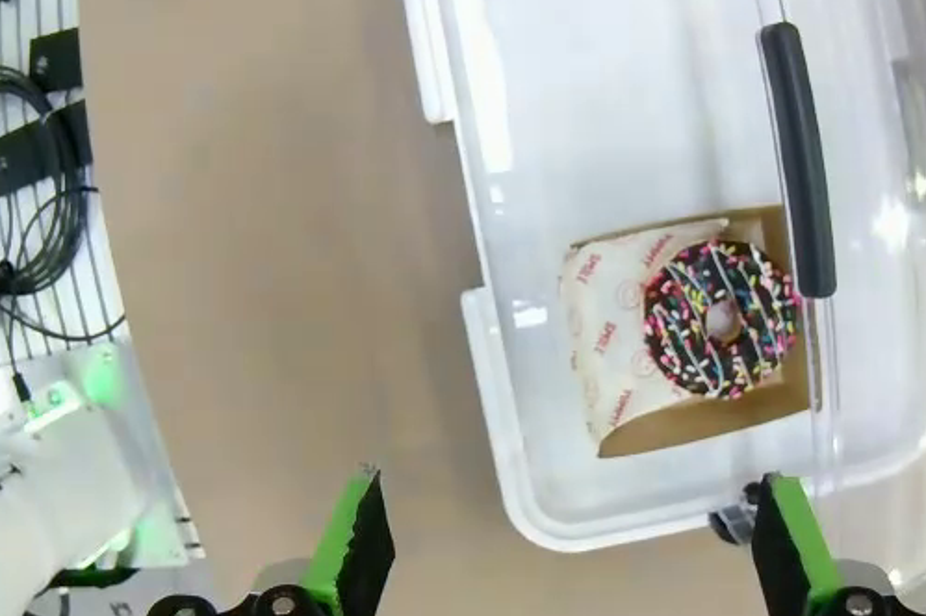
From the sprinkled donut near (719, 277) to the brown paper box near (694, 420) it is 9.3 centimeters.
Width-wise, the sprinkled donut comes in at 8.9 centimeters.
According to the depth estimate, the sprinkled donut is 36.8 centimeters from the camera.
